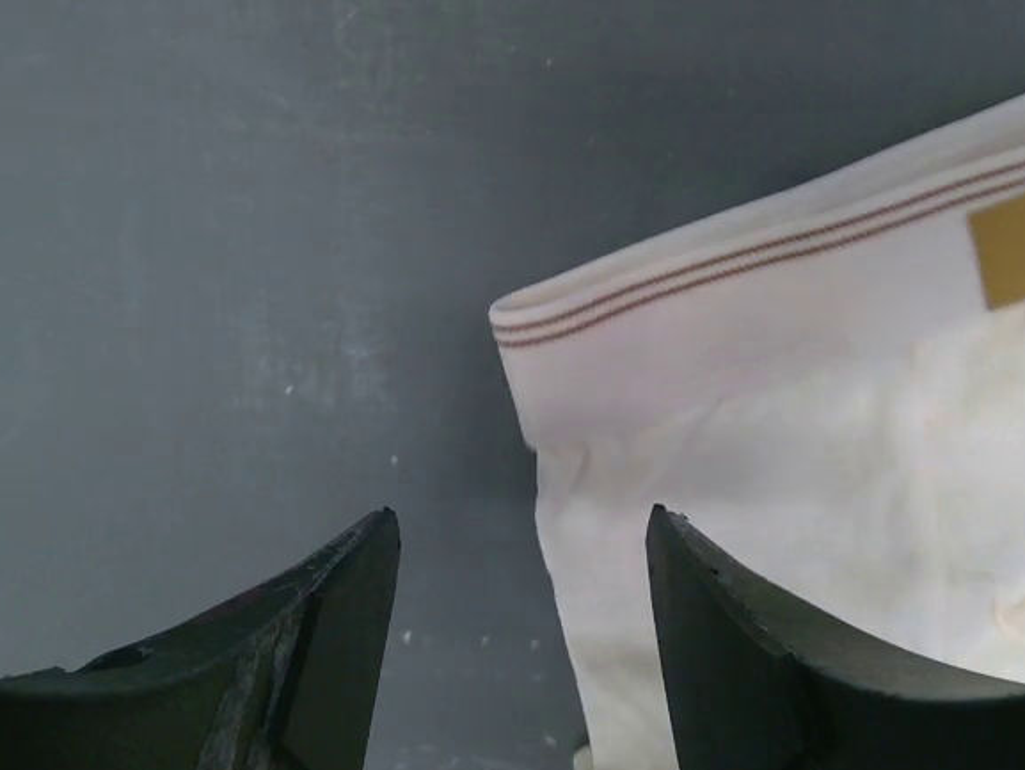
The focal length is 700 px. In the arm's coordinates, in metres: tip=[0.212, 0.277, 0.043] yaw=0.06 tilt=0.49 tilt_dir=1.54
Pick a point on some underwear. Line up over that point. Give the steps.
Underwear: at (826, 368)
Spot straight below the gripper: (518, 467)
Gap right in the picture ≈ 0.075 m
Gap up in the picture ≈ 0.027 m
Picture right, in the arm's axes = (cos(yaw), sin(yaw)) = (cos(0.06), sin(0.06)) = (0.998, 0.060)
Picture up, in the arm's axes = (-sin(yaw), cos(yaw)) = (-0.060, 0.998)
Move = gap right × picture right + gap up × picture up = 0.075 × (0.998, 0.060) + 0.027 × (-0.060, 0.998) = (0.073, 0.031) m
Target = tip + move = (0.212, 0.277) + (0.073, 0.031) = (0.285, 0.308) m
Distance to move = √(0.073² + 0.031²) = 0.079 m
Lined up already (within 0.02 m)? 0.079 ≥ 0.02, so no
